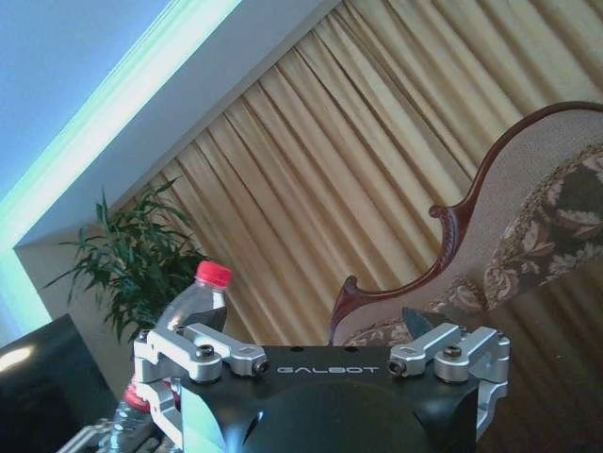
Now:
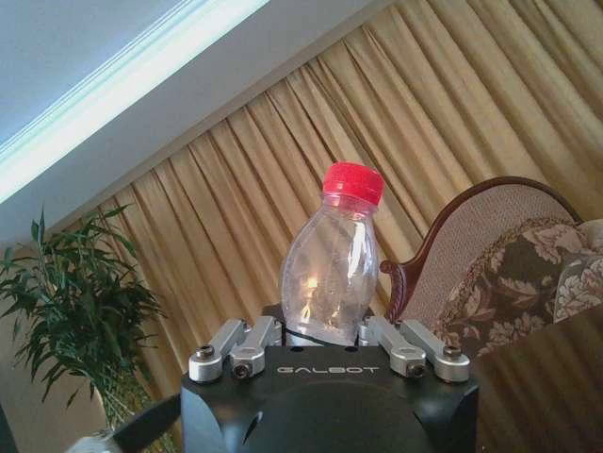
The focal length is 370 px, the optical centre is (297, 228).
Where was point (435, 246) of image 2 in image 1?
[486, 185]
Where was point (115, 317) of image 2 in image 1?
[181, 283]
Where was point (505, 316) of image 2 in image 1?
[566, 249]
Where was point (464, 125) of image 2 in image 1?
[510, 53]
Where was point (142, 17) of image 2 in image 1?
out of view
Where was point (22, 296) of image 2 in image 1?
[97, 272]
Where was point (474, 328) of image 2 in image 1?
[533, 264]
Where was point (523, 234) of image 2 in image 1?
[583, 162]
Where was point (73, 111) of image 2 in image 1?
[115, 94]
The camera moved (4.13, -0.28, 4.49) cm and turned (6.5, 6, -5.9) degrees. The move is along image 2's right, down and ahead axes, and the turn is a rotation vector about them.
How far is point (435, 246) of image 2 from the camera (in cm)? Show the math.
In image 1: (486, 185)
Lens distortion: small
With the camera's turn undone = (486, 185) rotated by (-6.5, -6, 5.9) degrees = (440, 245)
Disparity in x = 440 - 435 = 5 px, too small to triangulate
Depth by eye ≈ 168.0 cm
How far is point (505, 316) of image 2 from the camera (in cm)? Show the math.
In image 1: (566, 249)
Lens distortion: small
With the camera's turn undone = (566, 249) rotated by (-6.5, -6, 5.9) degrees = (509, 313)
Disparity in x = 509 - 505 = 4 px, too small to triangulate
Depth by eye ≈ 130.9 cm
